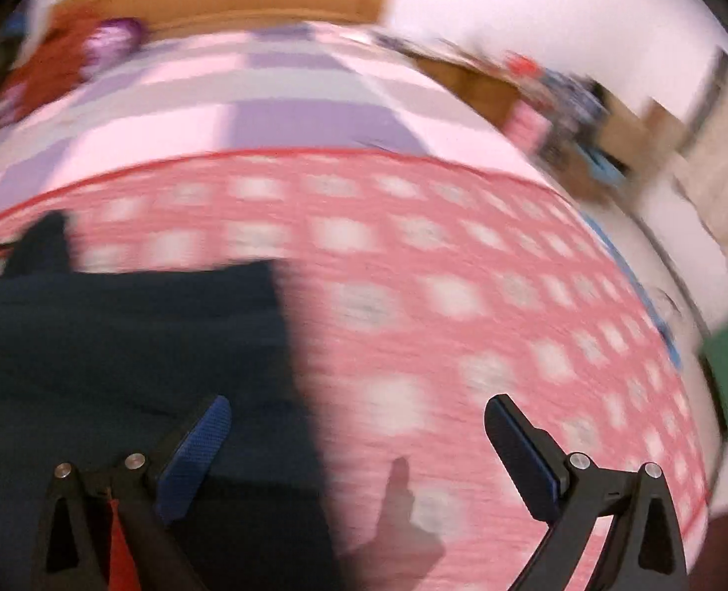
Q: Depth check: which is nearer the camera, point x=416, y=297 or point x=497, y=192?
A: point x=416, y=297
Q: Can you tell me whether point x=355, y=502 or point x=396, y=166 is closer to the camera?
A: point x=355, y=502
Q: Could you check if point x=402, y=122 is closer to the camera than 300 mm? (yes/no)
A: no
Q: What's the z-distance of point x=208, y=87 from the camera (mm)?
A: 480 mm
